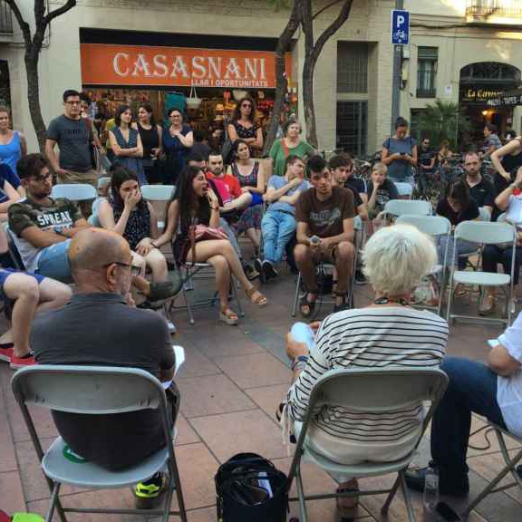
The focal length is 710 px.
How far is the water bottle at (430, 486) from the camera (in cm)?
309.2
